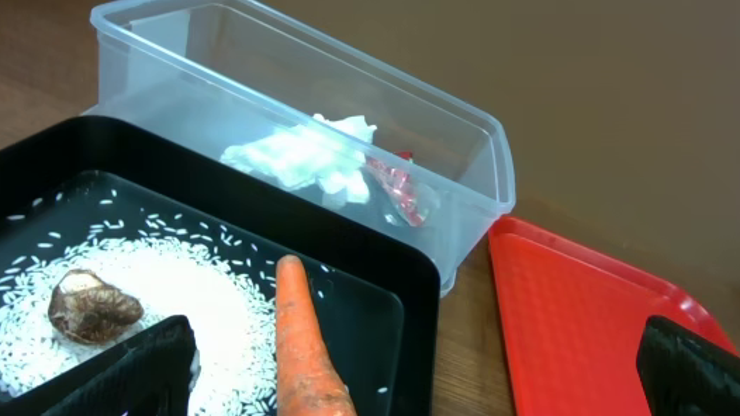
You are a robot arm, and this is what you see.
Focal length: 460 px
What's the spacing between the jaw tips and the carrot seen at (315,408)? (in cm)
around 14.8 centimetres
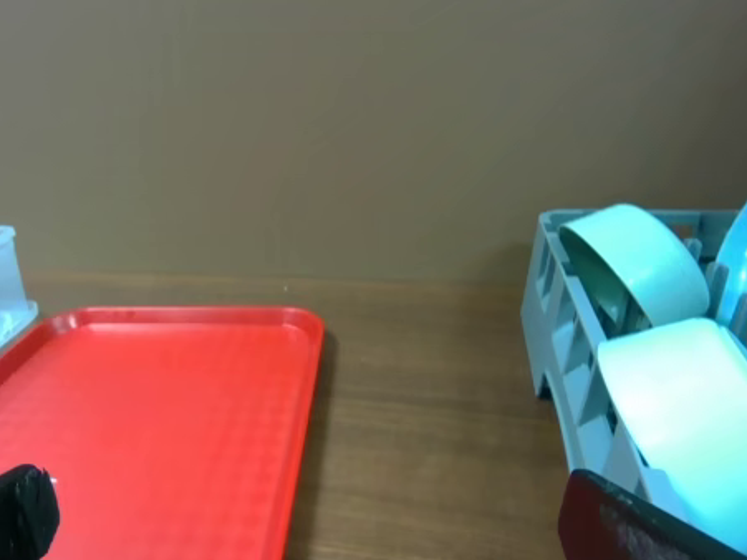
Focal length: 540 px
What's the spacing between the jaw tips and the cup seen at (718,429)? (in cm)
around 19.6 centimetres
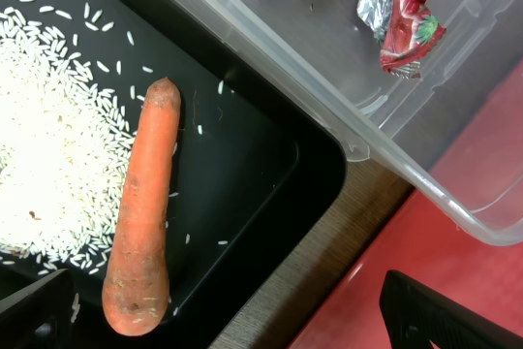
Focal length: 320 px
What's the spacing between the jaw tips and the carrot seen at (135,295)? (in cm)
around 9.6 centimetres
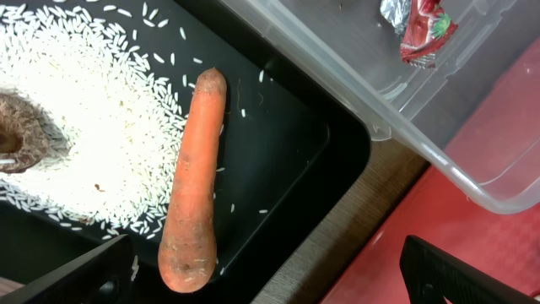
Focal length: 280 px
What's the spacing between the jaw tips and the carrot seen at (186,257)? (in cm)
around 9.7 centimetres
